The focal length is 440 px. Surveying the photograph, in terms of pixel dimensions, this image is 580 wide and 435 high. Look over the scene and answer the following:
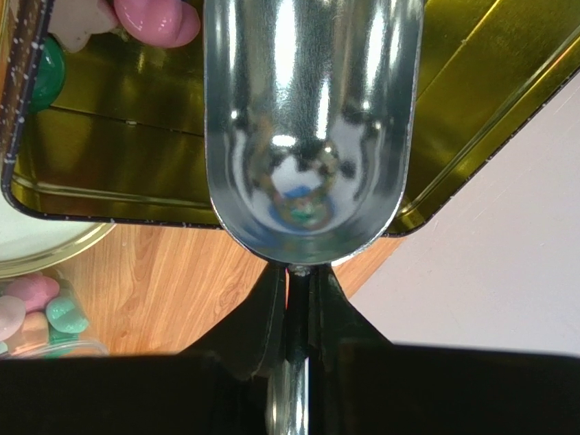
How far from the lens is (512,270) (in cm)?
55.3

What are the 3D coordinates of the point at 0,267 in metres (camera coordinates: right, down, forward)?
(-0.130, 0.023, 0.198)

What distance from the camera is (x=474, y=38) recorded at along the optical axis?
0.185 meters

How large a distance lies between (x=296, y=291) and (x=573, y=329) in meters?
0.532

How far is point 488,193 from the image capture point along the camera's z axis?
55.2 cm

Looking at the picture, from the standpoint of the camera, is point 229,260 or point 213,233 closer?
point 213,233

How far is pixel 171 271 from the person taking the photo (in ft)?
1.018

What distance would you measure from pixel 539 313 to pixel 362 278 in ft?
0.875

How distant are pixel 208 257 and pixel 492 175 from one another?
387 mm

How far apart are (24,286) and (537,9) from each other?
24.9 cm

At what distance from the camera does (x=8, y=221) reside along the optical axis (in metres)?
0.183

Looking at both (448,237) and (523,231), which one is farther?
(448,237)

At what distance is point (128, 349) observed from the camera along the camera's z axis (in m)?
0.382

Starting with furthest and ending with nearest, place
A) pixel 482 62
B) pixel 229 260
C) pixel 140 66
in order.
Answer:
pixel 229 260, pixel 482 62, pixel 140 66

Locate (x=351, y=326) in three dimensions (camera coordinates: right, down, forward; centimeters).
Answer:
(1.2, 2.2, 8.8)

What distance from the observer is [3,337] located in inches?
7.36

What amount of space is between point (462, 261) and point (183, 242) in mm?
446

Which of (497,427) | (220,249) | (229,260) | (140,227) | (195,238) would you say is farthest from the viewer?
(229,260)

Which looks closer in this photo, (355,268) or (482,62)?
(482,62)

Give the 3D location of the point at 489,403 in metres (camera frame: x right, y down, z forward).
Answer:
(0.014, 0.013, 0.031)

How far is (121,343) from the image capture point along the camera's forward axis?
0.363 meters

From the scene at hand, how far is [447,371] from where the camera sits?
0.106ft

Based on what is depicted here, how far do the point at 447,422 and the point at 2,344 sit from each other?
21.1 cm
